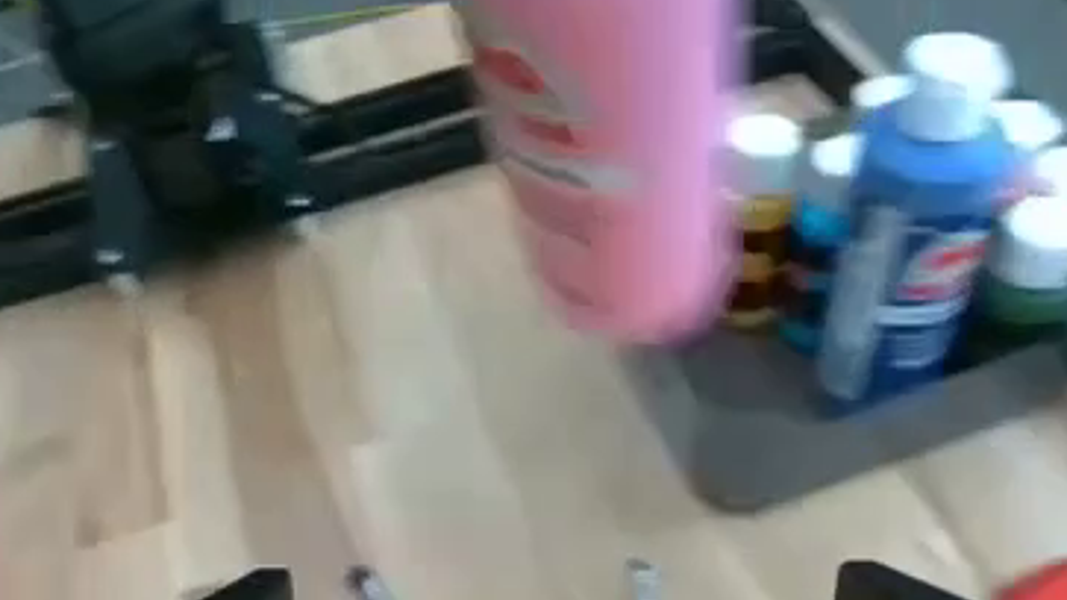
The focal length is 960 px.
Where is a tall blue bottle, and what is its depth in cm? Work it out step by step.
Location: (939, 160)
Endpoints: (854, 212), (987, 238)
Size in the image = sqrt((987 - 854)^2 + (238 - 212)^2) = 136 px
Real size ≈ 4.6 cm
Distance from the camera = focal length * real size / size in the image = 960 * 4.6 / 136 = 32.5 cm
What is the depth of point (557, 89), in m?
0.17
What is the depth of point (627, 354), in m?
0.46
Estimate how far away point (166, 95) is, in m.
0.48
